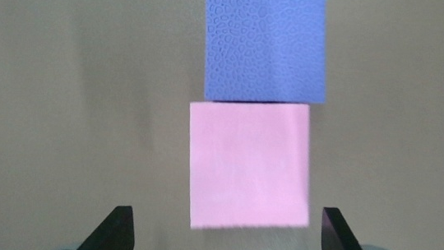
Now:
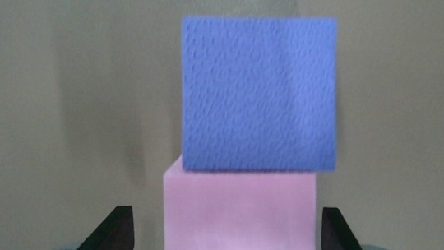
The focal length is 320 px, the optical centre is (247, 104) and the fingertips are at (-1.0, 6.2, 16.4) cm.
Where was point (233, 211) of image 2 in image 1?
[244, 134]
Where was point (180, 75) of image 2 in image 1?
[202, 28]
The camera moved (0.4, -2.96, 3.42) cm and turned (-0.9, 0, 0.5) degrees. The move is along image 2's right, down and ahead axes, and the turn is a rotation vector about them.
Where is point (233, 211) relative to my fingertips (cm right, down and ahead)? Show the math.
Match in image 1: (244, 134)
Lens distortion: small
Without the rotation = (244, 134) rotated by (0.9, 0, -0.5) degrees = (244, 129)
Shift in y = 129 - 211 = -82 px
Pixels from centre = 129 - 104 = 25 px
Depth = (focal length * move down - pixels from centre * move ahead) / shift = (320 * (-2.96) - 25 * 3.42) / (-82) = (-947.2 - 85.5) / (-82) = -1032.7 / (-82) = 12.6 cm
Right of the camera = (x - centre x) * depth / focal length = (233 - 247) * 12.6 / 320 = -0.6 cm
Down from the camera = (y - centre y) * depth / focal length = (211 - 104) * 12.6 / 320 = 4.2 cm
From the fingertips = (right, down, depth) - fingertips = (-0.6, 4.2, 12.6) - (-1.0, 6.2, 16.4) = (0.4, -2.0, -3.8) cm
Would the fingertips close on that exact spot? no
